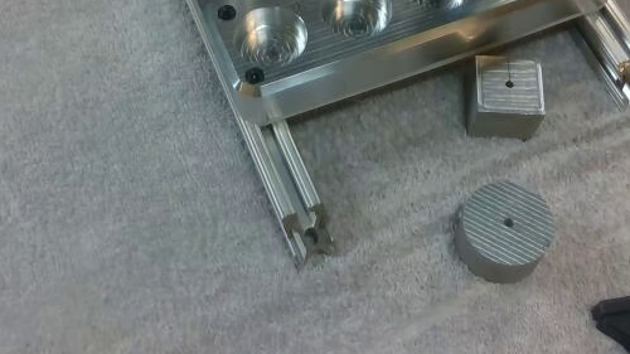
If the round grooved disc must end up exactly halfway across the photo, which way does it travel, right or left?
left
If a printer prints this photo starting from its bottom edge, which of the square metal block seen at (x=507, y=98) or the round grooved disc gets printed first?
the round grooved disc
